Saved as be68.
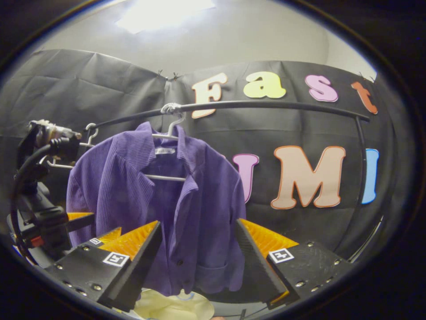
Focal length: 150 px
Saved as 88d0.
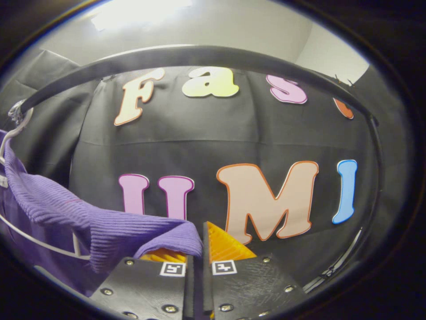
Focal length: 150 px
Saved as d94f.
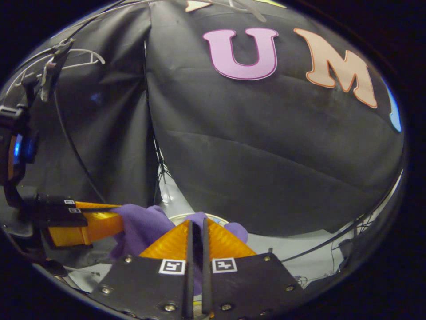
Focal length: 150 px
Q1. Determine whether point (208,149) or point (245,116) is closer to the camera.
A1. point (245,116)

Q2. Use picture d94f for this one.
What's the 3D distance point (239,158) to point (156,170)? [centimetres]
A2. approx. 57.6 centimeters

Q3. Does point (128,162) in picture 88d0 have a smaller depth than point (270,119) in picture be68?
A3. yes

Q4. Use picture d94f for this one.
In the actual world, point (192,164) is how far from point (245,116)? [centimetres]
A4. approx. 41.0 centimeters

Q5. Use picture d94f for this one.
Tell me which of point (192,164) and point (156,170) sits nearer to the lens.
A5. point (192,164)

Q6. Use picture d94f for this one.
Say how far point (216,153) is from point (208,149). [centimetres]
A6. approx. 4.4 centimeters

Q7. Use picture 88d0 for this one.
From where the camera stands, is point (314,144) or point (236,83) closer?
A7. point (314,144)

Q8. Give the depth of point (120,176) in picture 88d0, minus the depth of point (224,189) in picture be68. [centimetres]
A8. 12.7 centimeters

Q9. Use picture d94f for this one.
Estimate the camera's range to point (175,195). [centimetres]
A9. approx. 118.6 centimeters

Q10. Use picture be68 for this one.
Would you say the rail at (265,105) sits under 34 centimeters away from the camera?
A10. yes

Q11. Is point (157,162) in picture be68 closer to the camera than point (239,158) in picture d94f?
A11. yes

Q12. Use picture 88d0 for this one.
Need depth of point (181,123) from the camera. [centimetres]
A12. approx. 49.0 centimeters

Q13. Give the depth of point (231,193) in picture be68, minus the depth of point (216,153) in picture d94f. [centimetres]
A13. -32.1 centimeters

